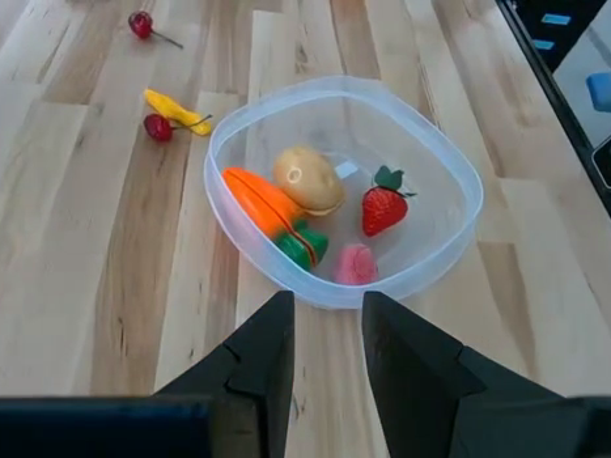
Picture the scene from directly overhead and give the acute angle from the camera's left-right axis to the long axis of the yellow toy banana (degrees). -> 24°
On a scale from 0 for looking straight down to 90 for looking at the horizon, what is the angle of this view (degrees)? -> 35°
